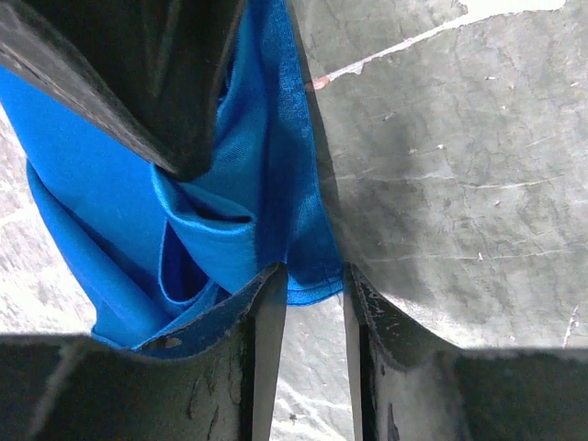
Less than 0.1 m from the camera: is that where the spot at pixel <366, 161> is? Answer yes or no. no
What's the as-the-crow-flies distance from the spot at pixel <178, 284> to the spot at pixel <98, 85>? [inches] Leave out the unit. 3.8
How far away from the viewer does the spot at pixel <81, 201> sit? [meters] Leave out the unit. 0.185
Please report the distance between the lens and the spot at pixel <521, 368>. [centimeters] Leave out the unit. 3.1
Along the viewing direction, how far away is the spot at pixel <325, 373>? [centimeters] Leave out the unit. 17.2
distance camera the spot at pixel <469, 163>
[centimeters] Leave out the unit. 12.0
